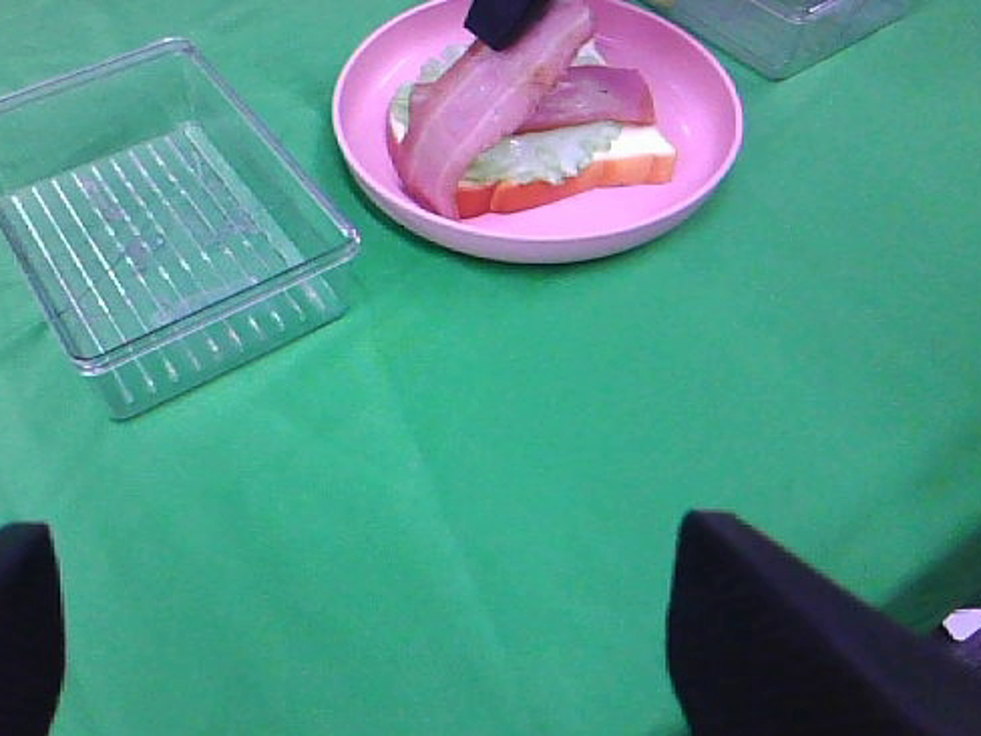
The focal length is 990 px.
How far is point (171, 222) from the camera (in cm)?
51.4
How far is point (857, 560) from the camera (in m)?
0.384
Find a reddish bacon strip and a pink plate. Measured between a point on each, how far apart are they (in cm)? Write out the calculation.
Reddish bacon strip: at (483, 97), depth ≈ 48.1 cm
Pink plate: at (596, 224), depth ≈ 49.7 cm
Gap across the image ≈ 8.3 cm
Depth gap = 49.7 - 48.1 = 1.6 cm
Straight-line distance = sqrt(gap across the image^2 + depth gap^2) = sqrt(8.3^2 + 1.6^2) = 8.5 cm
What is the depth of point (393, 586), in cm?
38.2
